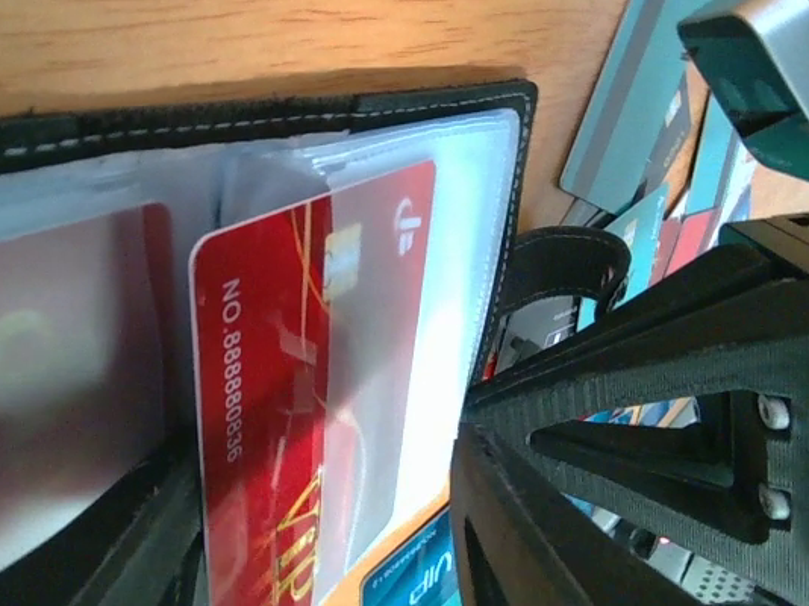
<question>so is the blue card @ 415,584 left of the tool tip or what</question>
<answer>No.</answer>
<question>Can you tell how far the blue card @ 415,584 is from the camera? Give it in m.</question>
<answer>0.189 m.</answer>
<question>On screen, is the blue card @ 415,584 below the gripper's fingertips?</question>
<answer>Yes.</answer>
